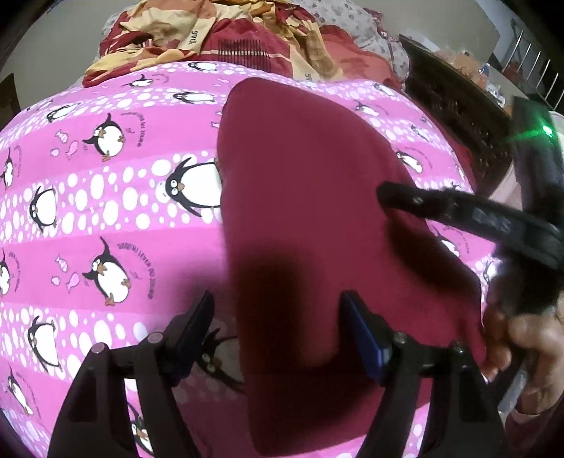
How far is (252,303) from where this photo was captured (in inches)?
4.23

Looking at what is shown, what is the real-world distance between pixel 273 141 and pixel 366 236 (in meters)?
0.09

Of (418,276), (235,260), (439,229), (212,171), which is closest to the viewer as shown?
(235,260)

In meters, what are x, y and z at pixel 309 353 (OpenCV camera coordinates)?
(0.016, 0.058, 0.095)

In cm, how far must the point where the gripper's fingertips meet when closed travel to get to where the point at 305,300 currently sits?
3.0

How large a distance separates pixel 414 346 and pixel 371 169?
0.14 m

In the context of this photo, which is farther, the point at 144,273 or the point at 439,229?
the point at 439,229

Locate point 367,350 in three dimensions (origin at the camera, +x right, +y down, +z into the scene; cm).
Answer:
(3.6, 4.7, 7.4)

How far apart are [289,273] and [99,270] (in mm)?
162

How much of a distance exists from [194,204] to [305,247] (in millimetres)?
103

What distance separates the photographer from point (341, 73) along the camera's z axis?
0.56 m

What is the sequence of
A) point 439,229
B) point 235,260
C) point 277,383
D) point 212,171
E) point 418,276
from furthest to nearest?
point 439,229 > point 212,171 > point 418,276 > point 235,260 > point 277,383

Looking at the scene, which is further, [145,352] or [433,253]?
[433,253]

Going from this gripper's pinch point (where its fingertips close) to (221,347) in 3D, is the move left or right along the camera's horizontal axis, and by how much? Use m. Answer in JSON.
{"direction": "left", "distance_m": 0.041}

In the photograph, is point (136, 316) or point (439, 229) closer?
point (136, 316)

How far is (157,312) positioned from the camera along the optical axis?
13.7 cm

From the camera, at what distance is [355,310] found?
3.68 inches

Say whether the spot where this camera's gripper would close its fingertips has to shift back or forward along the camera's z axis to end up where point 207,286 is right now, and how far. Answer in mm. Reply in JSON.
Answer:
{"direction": "forward", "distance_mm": 23}

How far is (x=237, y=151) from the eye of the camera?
0.447 ft

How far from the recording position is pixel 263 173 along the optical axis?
12.5 cm

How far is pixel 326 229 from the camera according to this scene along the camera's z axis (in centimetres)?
12.3

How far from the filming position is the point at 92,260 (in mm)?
139

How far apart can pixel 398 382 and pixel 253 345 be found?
0.07 meters

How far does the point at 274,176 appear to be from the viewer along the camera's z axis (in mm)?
124

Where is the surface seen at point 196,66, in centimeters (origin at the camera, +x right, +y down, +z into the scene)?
(-13.8, -28.7, 26.2)

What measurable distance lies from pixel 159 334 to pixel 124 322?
92mm

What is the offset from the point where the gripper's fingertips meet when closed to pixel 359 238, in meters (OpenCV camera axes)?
(0.052, -0.033, 0.001)
